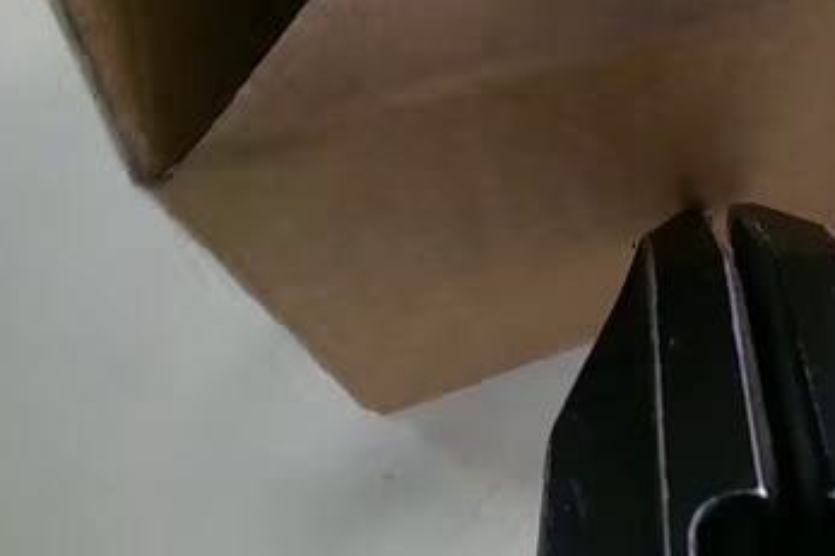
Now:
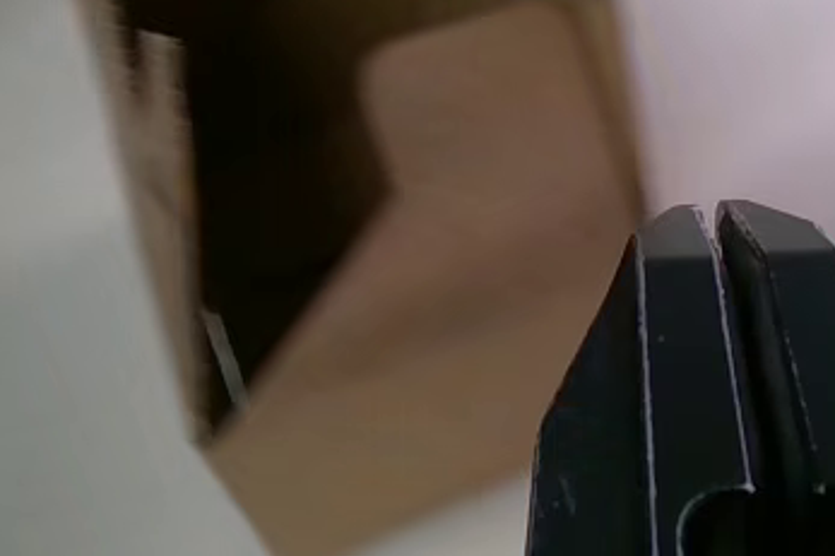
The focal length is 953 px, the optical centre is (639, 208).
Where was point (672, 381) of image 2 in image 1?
on the gripper
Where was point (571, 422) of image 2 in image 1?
on the gripper
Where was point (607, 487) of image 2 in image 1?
on the gripper
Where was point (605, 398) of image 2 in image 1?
on the gripper
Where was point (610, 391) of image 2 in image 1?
on the gripper
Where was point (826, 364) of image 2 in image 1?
on the gripper
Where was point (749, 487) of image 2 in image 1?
on the gripper
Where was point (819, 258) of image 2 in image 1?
on the gripper
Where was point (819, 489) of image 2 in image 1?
on the gripper
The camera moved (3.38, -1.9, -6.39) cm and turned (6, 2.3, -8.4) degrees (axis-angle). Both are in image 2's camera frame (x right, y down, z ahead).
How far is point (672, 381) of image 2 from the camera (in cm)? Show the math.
Same point in image 1: it moves with the camera, so can't triangulate
Depth by eye ~ 6.6 cm
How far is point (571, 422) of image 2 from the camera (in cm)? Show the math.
Same point in image 1: it moves with the camera, so can't triangulate
Depth by eye ~ 6.5 cm
